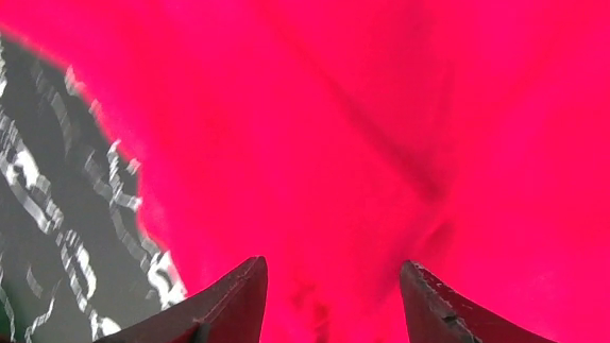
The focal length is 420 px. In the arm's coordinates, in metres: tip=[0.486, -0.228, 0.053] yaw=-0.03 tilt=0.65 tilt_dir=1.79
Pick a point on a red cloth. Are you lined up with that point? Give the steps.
Red cloth: pixel (339, 119)
Spot straight below the gripper: (345, 249)
Offset right in the image: about -0.003 m
Offset up in the image: about 0.053 m
Image right, in the arm's axes = (cos(yaw), sin(yaw)) = (cos(-0.03), sin(-0.03)) = (1.000, -0.030)
Image up, in the arm's axes = (-sin(yaw), cos(yaw)) = (0.030, 1.000)
Move = offset right * image right + offset up * image up = -0.003 * (1.000, -0.030) + 0.053 * (0.030, 1.000) = (-0.001, 0.053) m
New position = tip + move = (0.486, -0.228) + (-0.001, 0.053) = (0.485, -0.175) m
Length of the move = sqrt((-0.001)^2 + 0.053^2) = 0.053 m
Lined up (within 0.02 m)? 0.053 >= 0.02, so no
